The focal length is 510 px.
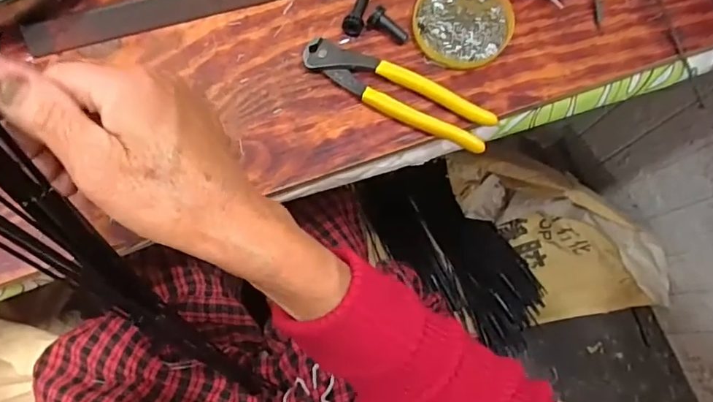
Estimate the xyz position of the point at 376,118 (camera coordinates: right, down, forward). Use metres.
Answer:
(0.015, -0.069, 0.437)

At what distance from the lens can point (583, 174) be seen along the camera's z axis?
1275mm

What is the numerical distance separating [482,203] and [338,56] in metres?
0.777

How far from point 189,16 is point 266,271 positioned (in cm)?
30.9

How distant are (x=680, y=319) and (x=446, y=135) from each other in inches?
38.10

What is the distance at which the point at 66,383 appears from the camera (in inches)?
19.80

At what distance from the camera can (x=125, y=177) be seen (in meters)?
0.208

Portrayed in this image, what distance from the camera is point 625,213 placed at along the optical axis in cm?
119.7

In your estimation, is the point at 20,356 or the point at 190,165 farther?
the point at 20,356

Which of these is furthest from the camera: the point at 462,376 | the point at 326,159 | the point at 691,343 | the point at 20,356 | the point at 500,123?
the point at 691,343

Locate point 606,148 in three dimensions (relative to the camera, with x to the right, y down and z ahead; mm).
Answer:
(544, -114, 1198)

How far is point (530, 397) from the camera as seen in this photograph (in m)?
0.276

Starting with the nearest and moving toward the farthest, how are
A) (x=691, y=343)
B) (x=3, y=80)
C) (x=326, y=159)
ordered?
(x=3, y=80), (x=326, y=159), (x=691, y=343)

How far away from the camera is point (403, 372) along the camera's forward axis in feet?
0.841

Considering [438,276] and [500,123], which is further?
[438,276]

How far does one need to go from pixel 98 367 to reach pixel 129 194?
0.372 metres

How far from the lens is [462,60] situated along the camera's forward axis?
0.453 metres

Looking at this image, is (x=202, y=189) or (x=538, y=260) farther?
(x=538, y=260)

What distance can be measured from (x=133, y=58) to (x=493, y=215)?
923mm

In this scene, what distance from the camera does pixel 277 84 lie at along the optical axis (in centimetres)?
43.6

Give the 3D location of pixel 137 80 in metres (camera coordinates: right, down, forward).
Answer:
(-0.096, -0.052, 0.215)

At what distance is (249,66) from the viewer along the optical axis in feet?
1.437

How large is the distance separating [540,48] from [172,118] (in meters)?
0.359
